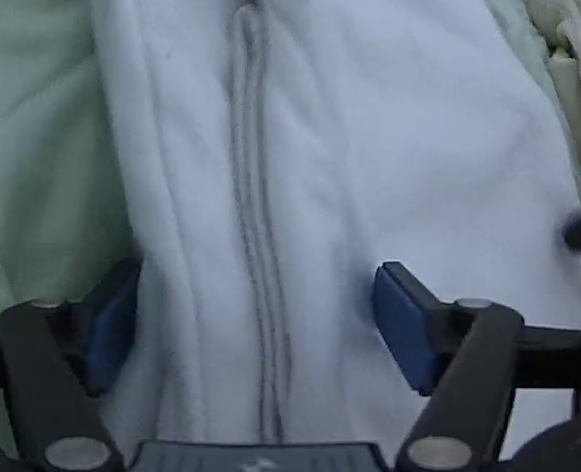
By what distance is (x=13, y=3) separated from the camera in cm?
14.4

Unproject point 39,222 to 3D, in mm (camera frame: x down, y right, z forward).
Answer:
(-2, -59, 139)

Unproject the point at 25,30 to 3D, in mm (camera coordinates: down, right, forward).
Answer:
(-53, -69, 146)

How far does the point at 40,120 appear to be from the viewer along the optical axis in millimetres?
144

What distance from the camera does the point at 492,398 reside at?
7.8cm

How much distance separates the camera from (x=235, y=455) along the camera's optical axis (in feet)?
0.224

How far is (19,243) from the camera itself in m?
0.134

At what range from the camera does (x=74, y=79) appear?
0.153 meters

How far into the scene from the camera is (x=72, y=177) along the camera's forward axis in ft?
0.480

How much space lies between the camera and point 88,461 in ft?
0.213

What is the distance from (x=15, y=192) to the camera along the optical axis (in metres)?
0.136
